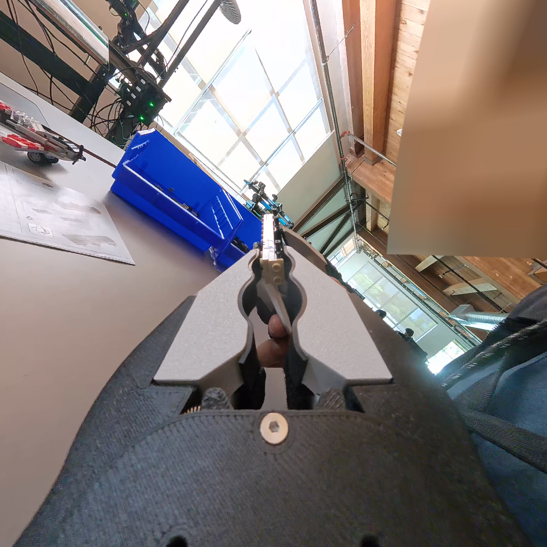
The surface at 521,273 is at a depth of 3.9 m.
The actual distance between the surface at 521,273 and the surface at 539,420 is close to 5.5 m.
The real-world distance between the surface at 282,161 and the surface at 386,173 is approximately 2.4 m.
The depth at the surface at 282,161 is 4.2 m.
For the surface at 540,502 versus the surface at 330,158, closer to the camera is the surface at 540,502.
In the real scene, the surface at 330,158 and the surface at 540,502 are separated by 5.6 m, point to point.
The distance from the camera to the surface at 386,173 is 5.0 m.
